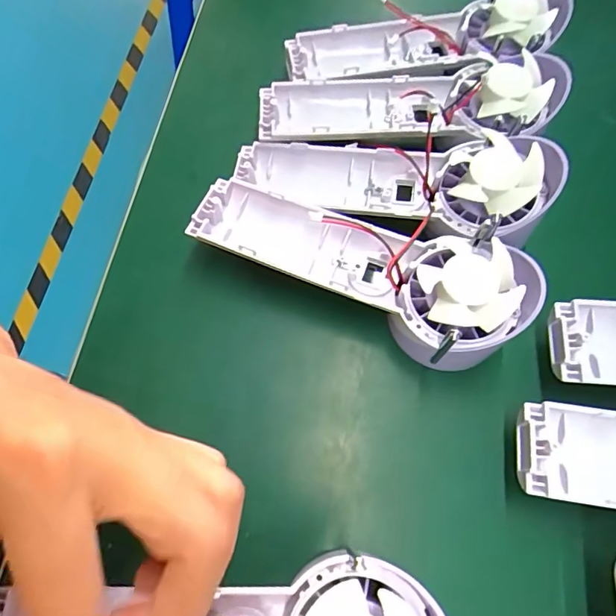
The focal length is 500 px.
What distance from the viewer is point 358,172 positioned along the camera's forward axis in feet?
0.957

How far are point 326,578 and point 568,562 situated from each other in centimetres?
11.7

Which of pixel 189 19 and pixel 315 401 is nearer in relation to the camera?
pixel 315 401

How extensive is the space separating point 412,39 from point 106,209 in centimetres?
134.7

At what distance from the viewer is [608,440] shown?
0.755 feet

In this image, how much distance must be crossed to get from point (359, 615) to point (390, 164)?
226 mm

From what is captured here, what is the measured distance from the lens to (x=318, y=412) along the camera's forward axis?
25.6 centimetres

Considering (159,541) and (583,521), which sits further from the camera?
(583,521)

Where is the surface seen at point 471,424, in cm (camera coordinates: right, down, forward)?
(8.2, 5.9, 25.1)

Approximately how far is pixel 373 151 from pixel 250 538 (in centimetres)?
21.7

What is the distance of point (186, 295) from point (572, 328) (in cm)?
20.7

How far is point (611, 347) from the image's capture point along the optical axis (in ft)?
0.823

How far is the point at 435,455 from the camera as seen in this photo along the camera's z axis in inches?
9.68

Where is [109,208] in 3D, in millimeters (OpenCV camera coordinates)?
(-597, -299, 1494)

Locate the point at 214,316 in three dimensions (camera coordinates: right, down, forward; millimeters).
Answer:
(-53, 5, 284)

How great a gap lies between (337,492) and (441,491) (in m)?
0.050

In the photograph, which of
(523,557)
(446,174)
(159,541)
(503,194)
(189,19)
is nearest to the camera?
(159,541)

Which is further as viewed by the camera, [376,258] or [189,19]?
[189,19]

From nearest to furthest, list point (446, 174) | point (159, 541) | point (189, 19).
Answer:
point (159, 541) → point (446, 174) → point (189, 19)

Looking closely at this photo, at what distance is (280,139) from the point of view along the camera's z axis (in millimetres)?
294

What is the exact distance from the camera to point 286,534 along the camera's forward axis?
24.1 cm

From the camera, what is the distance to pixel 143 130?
1.379 m

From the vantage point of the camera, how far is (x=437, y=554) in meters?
0.233
